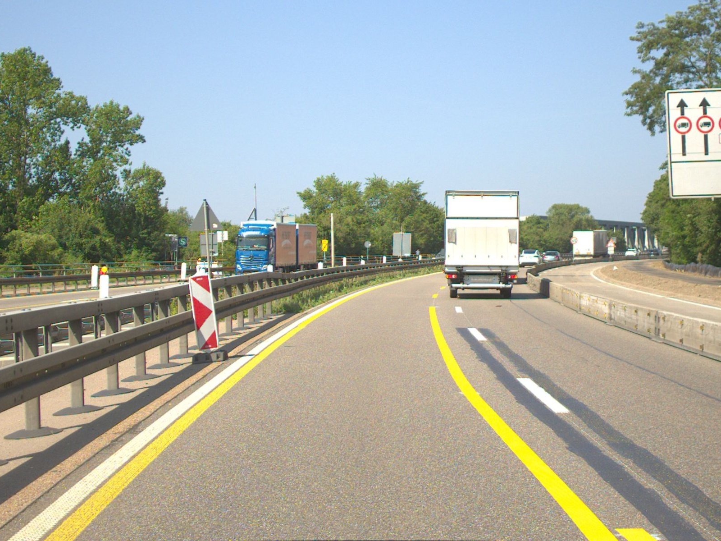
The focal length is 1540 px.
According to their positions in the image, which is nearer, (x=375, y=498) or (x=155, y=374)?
(x=375, y=498)

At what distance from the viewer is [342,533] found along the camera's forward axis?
8194mm

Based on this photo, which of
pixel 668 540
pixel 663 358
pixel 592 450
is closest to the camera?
pixel 668 540

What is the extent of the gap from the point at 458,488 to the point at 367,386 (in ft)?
24.2

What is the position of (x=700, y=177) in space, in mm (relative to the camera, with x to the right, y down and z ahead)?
(13351, -3621, 60725)

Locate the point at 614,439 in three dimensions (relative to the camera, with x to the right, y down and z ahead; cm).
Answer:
(206, 136, 1253)

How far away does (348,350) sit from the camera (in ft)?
75.0

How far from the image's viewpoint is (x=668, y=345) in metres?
24.5

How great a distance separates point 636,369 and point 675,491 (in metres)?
9.90

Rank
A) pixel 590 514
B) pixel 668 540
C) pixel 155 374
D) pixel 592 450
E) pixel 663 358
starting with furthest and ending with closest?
pixel 663 358 > pixel 155 374 > pixel 592 450 > pixel 590 514 > pixel 668 540

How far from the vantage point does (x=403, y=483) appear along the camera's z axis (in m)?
9.97

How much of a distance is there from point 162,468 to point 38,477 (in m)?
0.86

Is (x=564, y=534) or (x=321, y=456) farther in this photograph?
(x=321, y=456)

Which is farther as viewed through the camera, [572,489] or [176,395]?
[176,395]

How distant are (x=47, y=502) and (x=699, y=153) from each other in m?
54.2

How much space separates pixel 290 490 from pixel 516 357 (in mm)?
12011

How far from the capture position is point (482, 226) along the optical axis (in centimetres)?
4734

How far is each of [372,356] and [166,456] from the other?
10255mm

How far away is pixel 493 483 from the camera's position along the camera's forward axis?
1004 cm

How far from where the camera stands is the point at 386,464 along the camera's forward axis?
10907 millimetres

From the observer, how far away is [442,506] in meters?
9.21

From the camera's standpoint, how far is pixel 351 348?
76.3 ft

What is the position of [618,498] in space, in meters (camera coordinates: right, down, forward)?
(1.58, 1.38, 9.43)
